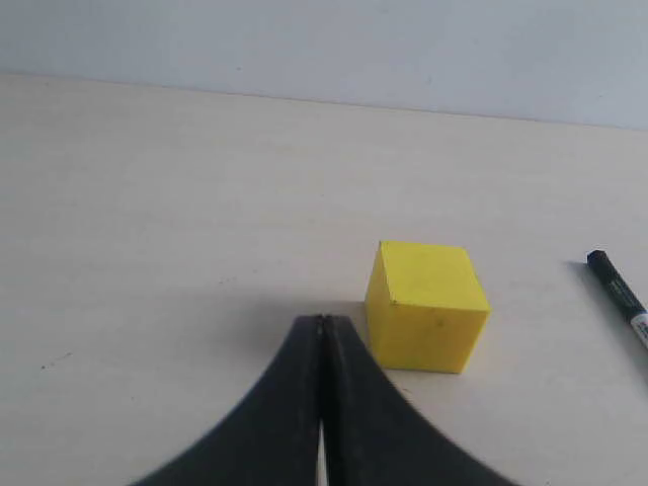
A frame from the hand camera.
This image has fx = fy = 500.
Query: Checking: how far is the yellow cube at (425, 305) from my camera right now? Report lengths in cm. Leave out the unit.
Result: 29
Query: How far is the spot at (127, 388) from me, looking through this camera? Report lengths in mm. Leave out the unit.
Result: 298
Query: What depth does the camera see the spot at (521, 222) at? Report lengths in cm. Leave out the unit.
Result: 49
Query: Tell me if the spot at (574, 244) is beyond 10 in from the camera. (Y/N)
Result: Y
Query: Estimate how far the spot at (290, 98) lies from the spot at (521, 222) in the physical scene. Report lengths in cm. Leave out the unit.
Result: 35
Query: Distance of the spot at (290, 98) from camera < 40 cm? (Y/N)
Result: N
